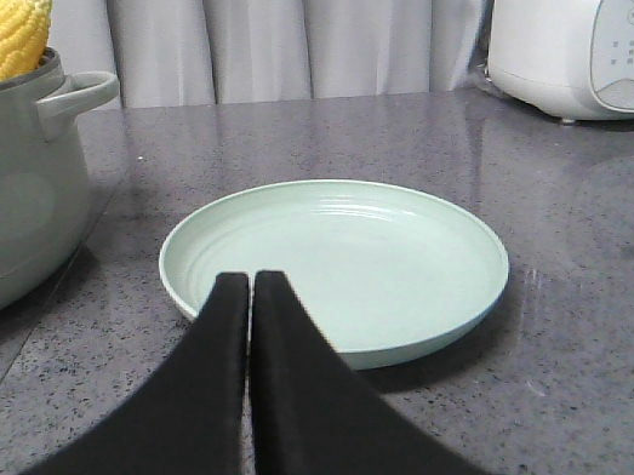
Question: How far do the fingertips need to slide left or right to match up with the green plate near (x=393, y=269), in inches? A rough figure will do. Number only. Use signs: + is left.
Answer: -3

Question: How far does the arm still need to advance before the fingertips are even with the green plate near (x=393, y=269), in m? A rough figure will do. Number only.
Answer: 0.21

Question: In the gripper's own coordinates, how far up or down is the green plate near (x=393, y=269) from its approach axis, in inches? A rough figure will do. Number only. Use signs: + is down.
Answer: 5

